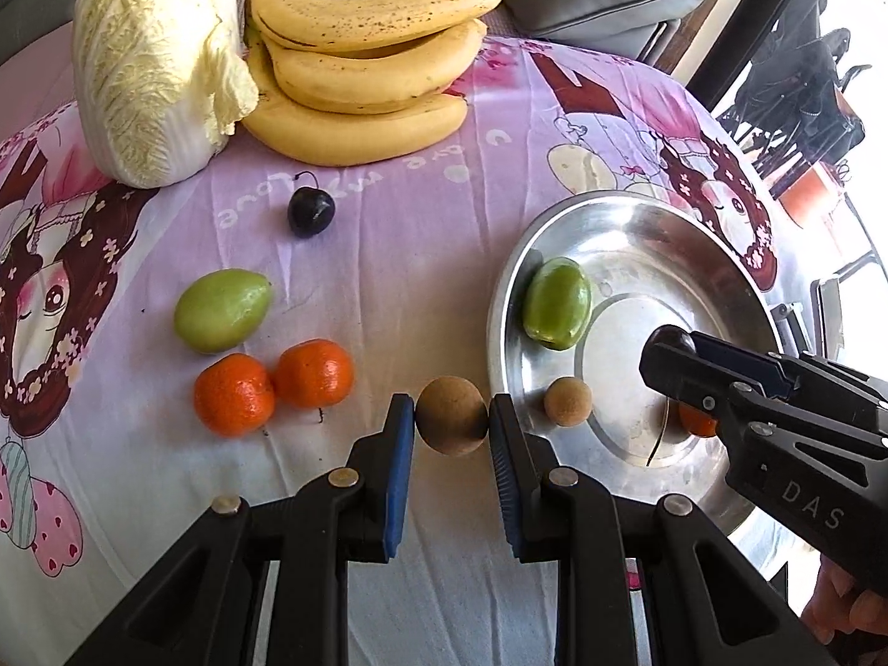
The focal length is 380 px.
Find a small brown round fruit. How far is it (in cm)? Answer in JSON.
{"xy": [450, 412], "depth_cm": 11.7}
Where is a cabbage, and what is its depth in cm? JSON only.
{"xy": [162, 79], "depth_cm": 12.5}
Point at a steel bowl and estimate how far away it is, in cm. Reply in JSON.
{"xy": [655, 268], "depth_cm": 24.9}
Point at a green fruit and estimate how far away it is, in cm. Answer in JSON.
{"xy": [225, 305], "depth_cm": 15.8}
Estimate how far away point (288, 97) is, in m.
0.202
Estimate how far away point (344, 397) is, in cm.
16.7
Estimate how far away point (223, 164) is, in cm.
22.1
